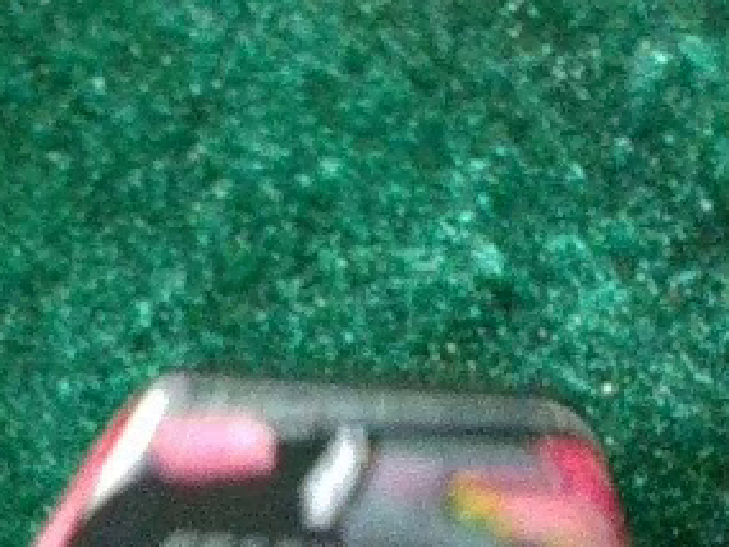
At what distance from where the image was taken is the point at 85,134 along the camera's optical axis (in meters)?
0.136

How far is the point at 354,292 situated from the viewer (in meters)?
0.141

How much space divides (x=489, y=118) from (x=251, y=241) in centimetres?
2.4

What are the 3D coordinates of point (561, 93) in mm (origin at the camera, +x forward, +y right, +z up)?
(139, 17, 16)

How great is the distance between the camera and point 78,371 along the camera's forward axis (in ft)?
0.460

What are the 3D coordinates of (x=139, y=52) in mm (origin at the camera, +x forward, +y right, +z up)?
(135, -20, 19)

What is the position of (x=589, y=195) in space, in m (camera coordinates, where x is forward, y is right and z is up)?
(0.141, 0.020, 0.007)

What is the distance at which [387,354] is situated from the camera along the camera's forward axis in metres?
0.142

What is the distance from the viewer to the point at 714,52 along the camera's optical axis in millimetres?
139

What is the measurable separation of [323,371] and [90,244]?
0.024 m

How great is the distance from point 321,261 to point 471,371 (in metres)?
0.017

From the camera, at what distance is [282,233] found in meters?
0.139

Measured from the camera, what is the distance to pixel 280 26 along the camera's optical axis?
0.446 feet

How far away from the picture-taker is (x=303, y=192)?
0.139 m

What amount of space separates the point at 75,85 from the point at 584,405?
0.180 feet

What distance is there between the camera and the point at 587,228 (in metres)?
0.141
